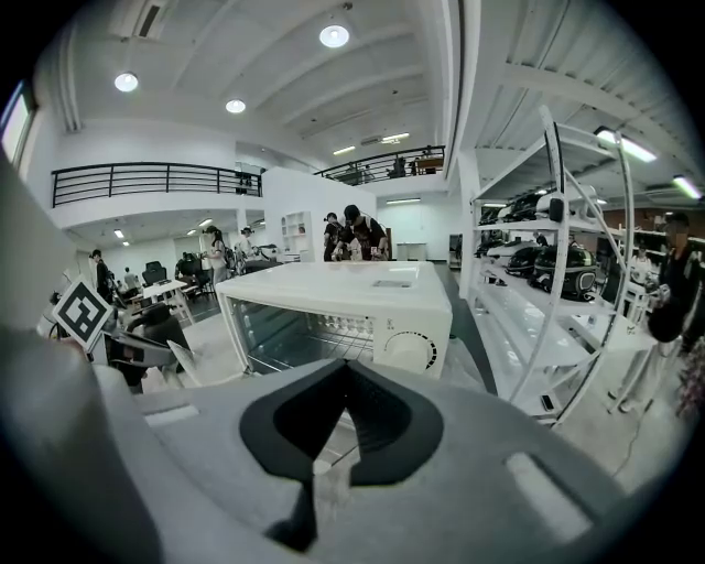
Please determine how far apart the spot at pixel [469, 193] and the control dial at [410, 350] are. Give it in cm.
293.7 cm
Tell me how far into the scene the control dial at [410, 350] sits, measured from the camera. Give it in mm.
143 mm
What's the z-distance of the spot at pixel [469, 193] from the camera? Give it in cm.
204.3 cm
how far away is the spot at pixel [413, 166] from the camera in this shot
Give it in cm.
428.5 cm
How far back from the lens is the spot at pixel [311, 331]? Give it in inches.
21.2 in
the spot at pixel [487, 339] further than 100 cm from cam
yes
